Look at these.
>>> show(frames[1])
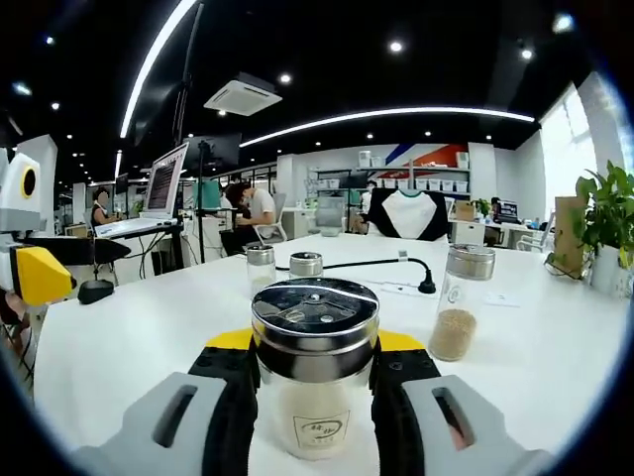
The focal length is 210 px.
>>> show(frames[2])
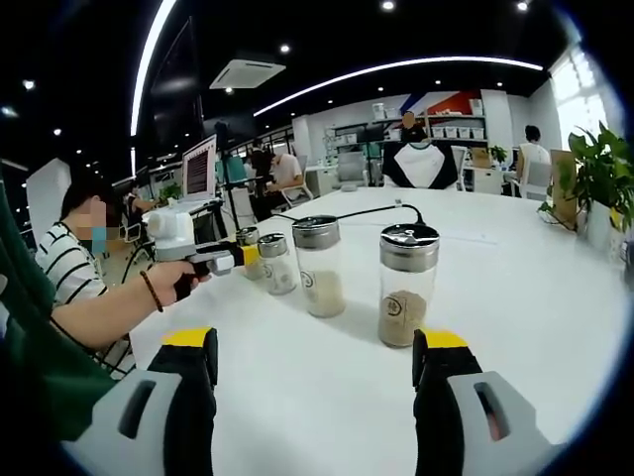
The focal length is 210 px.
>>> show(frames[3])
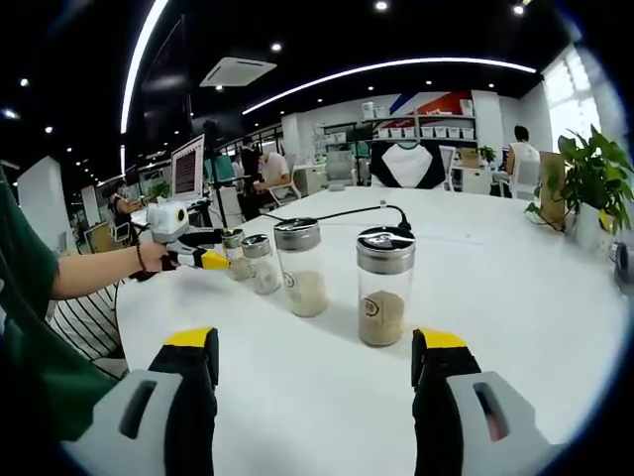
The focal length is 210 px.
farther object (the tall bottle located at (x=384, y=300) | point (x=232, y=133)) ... point (x=232, y=133)
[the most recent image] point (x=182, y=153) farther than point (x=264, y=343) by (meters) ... 0.49
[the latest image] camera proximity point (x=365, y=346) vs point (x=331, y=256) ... point (x=365, y=346)
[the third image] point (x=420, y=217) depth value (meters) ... 0.56
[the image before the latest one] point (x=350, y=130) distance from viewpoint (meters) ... 5.01
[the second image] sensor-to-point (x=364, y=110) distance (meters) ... 4.67
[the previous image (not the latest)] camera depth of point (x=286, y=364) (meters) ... 0.19
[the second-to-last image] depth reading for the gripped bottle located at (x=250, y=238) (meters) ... 0.35
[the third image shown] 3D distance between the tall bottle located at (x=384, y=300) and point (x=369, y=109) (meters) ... 5.36
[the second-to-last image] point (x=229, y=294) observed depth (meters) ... 0.33
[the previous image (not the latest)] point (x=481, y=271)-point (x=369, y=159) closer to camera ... point (x=481, y=271)
